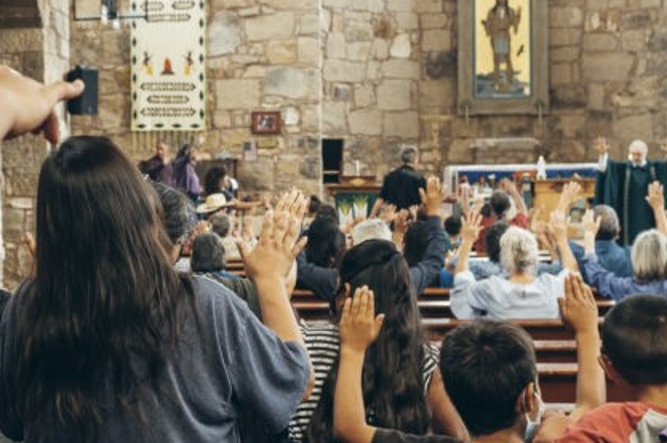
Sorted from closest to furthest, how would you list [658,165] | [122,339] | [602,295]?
1. [122,339]
2. [602,295]
3. [658,165]

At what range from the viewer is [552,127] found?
17.3 meters

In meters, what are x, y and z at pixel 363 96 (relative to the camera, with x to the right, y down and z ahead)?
(0.35, -1.47, 16.73)

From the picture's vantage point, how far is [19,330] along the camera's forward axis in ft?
6.68

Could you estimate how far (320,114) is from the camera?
15.0m

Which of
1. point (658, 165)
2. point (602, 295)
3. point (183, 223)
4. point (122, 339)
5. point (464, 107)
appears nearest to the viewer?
point (122, 339)

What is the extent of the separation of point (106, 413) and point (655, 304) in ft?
3.14

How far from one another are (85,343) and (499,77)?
15338mm

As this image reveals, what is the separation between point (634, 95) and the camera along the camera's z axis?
1716 cm

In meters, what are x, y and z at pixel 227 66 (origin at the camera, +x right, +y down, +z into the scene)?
(-1.06, -1.56, 14.14)

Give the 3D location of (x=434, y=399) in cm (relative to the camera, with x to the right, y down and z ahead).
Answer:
(20, 35, 282)

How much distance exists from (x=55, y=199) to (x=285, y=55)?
40.2 feet

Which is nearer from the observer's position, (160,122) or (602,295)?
(602,295)

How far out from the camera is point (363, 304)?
7.56 feet

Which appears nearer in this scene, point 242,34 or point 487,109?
point 242,34

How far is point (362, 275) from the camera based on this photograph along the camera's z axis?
2.87 meters

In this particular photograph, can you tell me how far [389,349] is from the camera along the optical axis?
272cm

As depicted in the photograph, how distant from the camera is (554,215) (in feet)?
16.8

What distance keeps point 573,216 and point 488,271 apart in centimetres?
712

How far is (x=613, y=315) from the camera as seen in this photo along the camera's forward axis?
2.38m

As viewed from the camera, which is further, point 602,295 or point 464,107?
point 464,107

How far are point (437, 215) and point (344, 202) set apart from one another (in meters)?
8.01

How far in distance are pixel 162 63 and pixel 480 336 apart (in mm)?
12125
